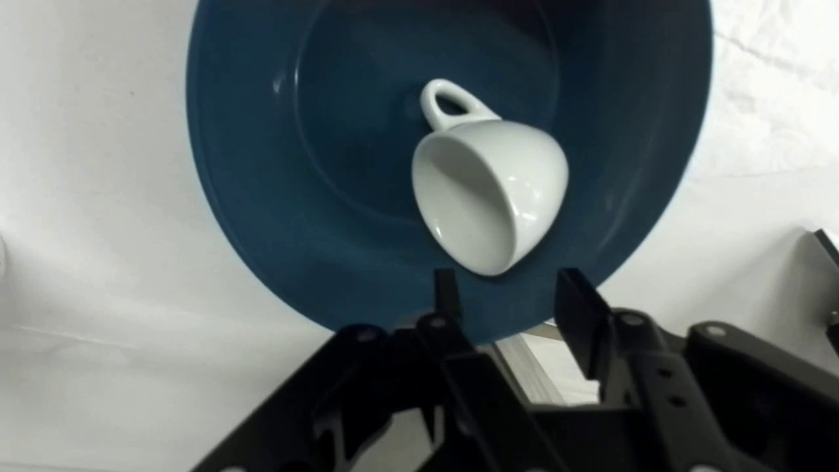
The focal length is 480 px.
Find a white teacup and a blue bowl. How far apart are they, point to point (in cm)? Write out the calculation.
White teacup: pixel (490, 164), depth ≈ 17.8 cm
Blue bowl: pixel (310, 73), depth ≈ 19.5 cm
Gap across the image ≈ 8.1 cm
Depth gap = 19.5 − 17.8 = 1.7 cm
Total distance = √(gap across the image² + depth gap²) = √(8.1² + 1.7²) = 8.3 cm
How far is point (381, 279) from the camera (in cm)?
20.9
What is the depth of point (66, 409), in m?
0.247
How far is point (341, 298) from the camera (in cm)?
18.8
